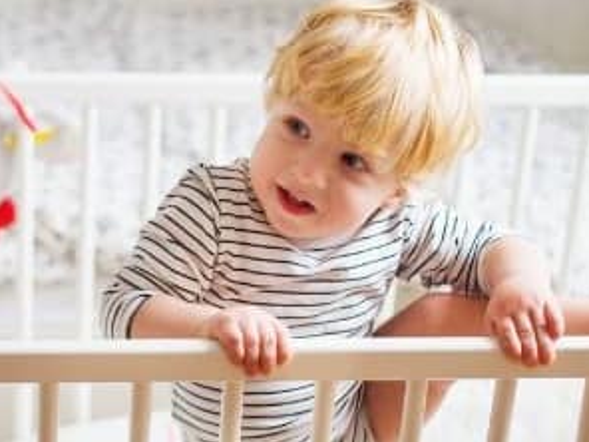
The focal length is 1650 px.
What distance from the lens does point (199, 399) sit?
4.77ft

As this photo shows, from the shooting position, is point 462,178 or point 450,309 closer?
point 450,309

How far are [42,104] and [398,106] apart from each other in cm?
93

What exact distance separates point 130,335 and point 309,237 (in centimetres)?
19

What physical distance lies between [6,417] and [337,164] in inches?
33.9

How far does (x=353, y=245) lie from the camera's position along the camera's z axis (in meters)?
1.45

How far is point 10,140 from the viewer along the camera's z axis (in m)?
1.77

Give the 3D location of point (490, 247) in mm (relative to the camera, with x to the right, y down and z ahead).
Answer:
(169, 24, 1458)

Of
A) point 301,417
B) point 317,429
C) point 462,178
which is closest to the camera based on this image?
point 317,429

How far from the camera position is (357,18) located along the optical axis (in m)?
1.33

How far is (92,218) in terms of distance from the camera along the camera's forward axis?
182cm

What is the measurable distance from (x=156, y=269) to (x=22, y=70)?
45 cm

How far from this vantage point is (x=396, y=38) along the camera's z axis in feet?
4.33

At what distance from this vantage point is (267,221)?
1.42 metres

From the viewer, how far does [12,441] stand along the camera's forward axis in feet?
6.73

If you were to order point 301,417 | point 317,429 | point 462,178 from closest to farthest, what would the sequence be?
point 317,429, point 301,417, point 462,178

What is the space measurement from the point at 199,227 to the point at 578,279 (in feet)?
2.55

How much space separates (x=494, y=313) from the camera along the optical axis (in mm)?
1283

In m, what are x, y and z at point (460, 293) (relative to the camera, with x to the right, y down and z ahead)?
(0.15, 0.07, 1.51)

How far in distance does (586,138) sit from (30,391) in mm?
699

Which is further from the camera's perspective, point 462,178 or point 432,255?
point 462,178

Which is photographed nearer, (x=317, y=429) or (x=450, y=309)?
(x=317, y=429)

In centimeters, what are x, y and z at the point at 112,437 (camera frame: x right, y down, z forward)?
(-21, 25, 187)
